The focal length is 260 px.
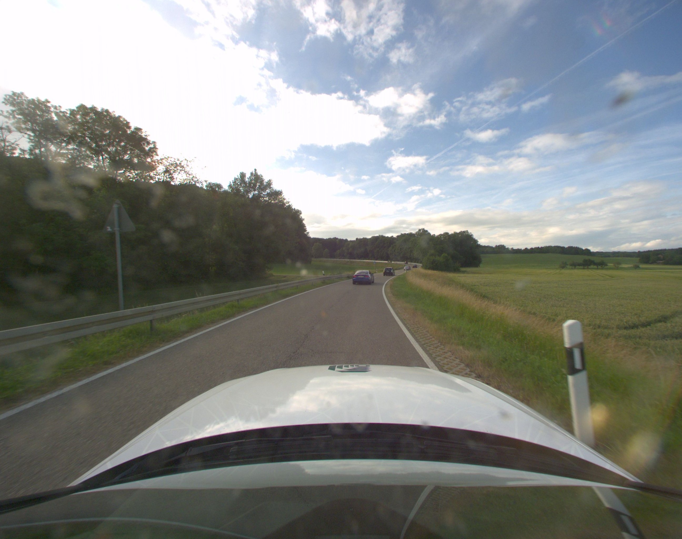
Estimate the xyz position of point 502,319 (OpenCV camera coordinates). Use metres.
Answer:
(4.04, 1.30, 6.58)

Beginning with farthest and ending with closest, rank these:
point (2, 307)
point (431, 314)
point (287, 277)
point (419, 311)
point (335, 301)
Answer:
point (287, 277) → point (2, 307) → point (335, 301) → point (419, 311) → point (431, 314)

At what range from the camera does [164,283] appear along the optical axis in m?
35.2

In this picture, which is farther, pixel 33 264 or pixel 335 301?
pixel 33 264

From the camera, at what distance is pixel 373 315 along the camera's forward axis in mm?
8338

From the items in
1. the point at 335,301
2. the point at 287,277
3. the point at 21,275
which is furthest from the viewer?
the point at 287,277

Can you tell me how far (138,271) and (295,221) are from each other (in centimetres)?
2460

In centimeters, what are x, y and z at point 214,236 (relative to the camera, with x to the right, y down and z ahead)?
(-2159, -507, 4197)

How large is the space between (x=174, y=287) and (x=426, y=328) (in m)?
39.6

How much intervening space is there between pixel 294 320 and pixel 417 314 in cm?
407

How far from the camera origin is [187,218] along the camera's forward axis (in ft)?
121

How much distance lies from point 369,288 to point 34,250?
35860mm

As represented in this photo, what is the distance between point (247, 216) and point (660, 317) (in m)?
46.3

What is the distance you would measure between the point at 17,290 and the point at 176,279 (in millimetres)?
13971

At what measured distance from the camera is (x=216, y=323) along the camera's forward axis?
23.0ft

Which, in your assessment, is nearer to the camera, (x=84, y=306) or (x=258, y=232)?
(x=84, y=306)

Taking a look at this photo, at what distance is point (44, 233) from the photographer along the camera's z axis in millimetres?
25633

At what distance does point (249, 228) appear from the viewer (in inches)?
1690

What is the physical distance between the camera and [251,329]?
635 centimetres

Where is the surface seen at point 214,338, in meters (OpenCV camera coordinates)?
(-2.88, 1.51, 5.60)

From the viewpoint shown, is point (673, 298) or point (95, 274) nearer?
point (673, 298)

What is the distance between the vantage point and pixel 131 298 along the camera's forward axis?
2948cm

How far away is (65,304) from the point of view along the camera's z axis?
86.3 ft
